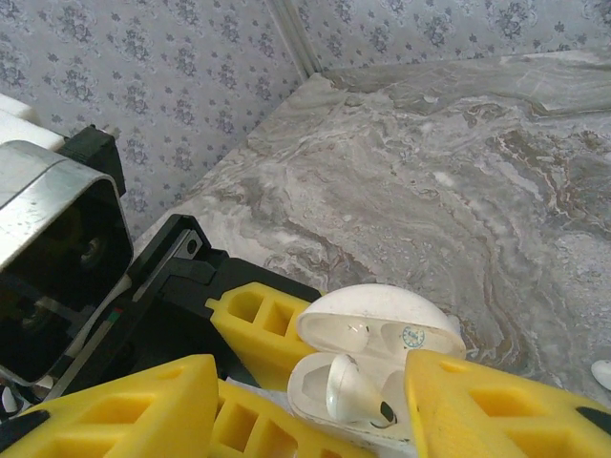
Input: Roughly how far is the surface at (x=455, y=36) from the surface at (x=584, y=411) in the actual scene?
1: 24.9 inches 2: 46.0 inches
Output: 1
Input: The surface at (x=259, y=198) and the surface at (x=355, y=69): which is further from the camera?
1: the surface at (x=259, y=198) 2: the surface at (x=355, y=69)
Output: 2
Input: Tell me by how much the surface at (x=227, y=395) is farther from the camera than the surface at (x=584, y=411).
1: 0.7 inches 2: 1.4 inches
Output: 2
